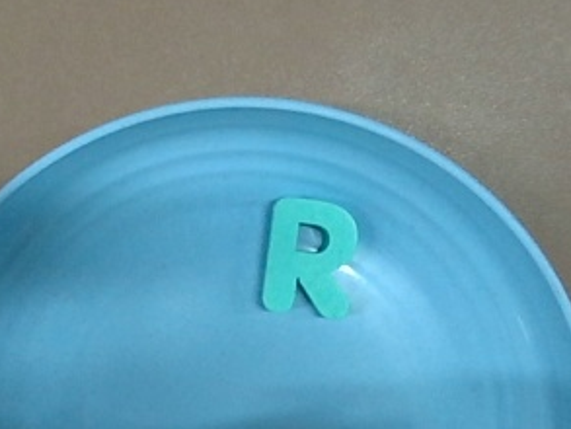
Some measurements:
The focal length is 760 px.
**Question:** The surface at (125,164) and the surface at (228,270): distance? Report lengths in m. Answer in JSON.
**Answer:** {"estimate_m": 0.043}

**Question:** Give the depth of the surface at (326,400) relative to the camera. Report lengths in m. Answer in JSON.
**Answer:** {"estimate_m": 0.226}

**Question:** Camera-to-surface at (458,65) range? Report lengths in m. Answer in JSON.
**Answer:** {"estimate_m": 0.227}

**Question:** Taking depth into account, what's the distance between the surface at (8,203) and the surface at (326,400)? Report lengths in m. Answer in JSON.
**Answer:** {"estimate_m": 0.108}

